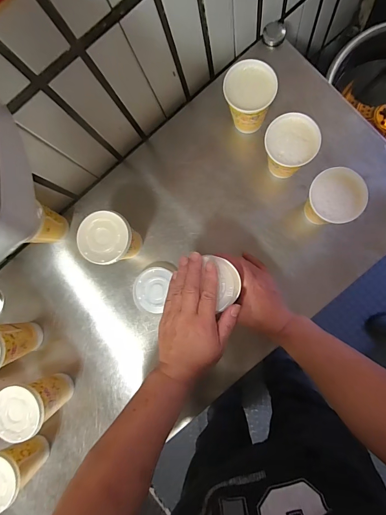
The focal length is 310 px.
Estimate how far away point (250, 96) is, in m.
0.47
